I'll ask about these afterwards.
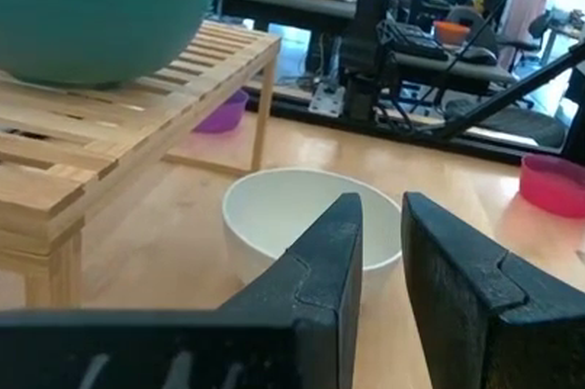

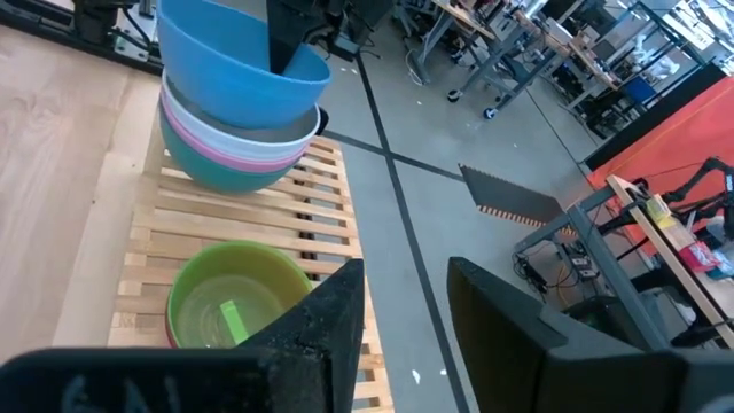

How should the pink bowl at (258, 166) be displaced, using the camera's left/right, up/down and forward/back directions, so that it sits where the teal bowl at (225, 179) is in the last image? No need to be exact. 4 centimetres left, 1 centimetre down and 1 centimetre forward
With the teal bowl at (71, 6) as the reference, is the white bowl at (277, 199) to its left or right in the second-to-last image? right
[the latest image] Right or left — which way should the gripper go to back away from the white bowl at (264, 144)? right
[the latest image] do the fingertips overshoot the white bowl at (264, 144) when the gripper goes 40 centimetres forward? yes
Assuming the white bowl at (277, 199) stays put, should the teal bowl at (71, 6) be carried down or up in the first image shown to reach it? down
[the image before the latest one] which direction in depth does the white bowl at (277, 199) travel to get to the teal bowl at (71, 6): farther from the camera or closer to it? closer
